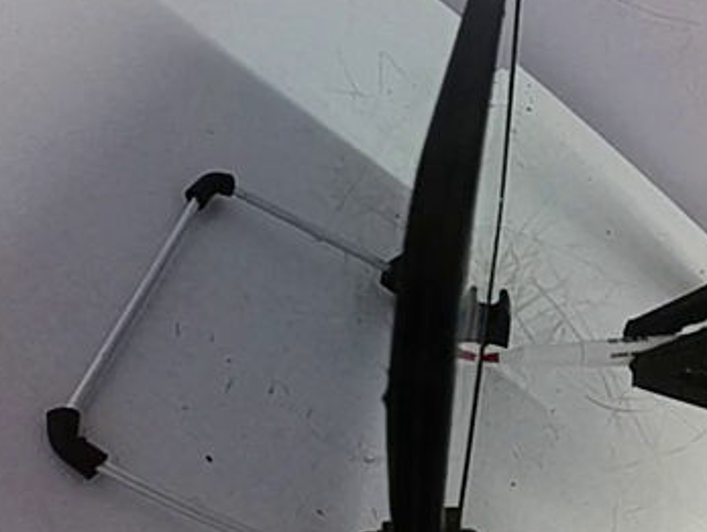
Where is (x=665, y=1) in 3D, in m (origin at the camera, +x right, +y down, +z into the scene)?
(0.295, -0.250, 0.579)

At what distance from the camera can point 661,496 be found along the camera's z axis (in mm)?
362

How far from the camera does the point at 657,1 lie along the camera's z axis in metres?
0.582

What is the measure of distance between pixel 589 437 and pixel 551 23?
43.5 centimetres

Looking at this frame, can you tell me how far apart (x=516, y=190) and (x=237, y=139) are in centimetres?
21.8

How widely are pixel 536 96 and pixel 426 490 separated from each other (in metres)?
0.599

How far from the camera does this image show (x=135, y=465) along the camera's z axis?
0.762 ft

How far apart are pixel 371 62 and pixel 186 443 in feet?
1.079

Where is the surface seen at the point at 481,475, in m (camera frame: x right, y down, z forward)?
(0.057, 0.098, 0.307)

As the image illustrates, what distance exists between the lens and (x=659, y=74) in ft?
2.020

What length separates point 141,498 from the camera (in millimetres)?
227

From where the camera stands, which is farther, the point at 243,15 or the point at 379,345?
the point at 243,15

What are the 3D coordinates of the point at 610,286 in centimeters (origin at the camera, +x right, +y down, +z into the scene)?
(18.3, 1.7, 47.4)

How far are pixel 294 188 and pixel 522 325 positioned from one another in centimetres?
15.2

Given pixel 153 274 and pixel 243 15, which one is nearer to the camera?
pixel 153 274

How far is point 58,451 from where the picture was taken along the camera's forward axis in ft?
0.715

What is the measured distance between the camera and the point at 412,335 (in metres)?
0.064

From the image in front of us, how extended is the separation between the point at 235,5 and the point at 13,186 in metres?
0.234

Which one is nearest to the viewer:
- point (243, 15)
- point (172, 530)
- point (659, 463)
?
point (172, 530)

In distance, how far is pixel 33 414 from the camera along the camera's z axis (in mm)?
223

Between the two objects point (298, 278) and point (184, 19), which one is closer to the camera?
point (298, 278)

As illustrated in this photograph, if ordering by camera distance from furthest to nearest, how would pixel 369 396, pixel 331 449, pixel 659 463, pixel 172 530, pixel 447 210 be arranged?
pixel 659 463
pixel 369 396
pixel 331 449
pixel 172 530
pixel 447 210

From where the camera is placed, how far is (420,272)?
6.4 cm
